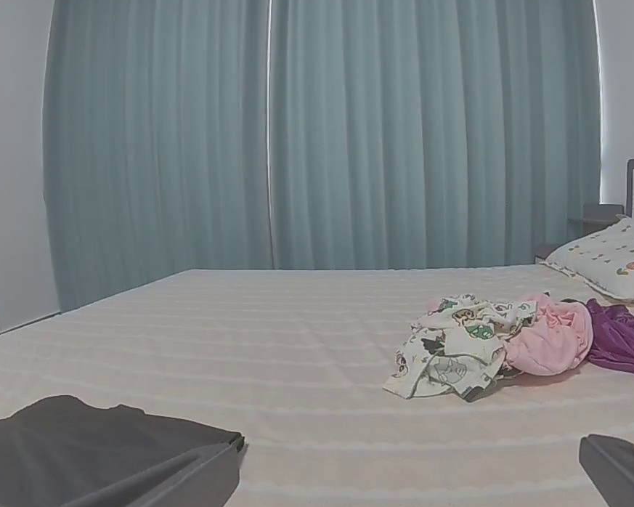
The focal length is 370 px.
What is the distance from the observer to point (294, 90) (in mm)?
1863

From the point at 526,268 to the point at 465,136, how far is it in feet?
2.435

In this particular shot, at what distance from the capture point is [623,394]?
39.6cm

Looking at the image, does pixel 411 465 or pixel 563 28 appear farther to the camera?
pixel 563 28

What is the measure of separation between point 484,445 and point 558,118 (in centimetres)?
180.5

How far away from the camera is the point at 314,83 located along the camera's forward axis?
1836mm

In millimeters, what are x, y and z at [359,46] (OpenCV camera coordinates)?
(179, -1038, 1753)

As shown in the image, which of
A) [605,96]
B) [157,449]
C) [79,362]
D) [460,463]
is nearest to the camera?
[460,463]

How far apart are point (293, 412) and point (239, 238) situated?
162.9 centimetres

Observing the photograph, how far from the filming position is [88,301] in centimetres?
239.9

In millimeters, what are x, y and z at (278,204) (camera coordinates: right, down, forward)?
(-202, -251, 1968)

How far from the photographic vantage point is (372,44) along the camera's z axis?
173.5cm

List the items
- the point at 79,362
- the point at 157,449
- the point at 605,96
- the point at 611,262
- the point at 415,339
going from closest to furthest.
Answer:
1. the point at 157,449
2. the point at 415,339
3. the point at 79,362
4. the point at 611,262
5. the point at 605,96

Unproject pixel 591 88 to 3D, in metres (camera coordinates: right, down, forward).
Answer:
(1.345, -0.857, 1.481)

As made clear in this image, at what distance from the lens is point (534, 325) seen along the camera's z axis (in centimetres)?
54.4

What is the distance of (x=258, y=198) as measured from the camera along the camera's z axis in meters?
1.989

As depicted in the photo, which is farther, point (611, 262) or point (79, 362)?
point (611, 262)

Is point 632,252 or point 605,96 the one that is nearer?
point 632,252

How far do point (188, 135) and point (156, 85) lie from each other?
384 millimetres

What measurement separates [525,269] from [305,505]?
127.9 cm

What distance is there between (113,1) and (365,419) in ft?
9.088

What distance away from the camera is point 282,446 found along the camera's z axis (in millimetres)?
420

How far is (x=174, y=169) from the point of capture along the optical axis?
2092 mm
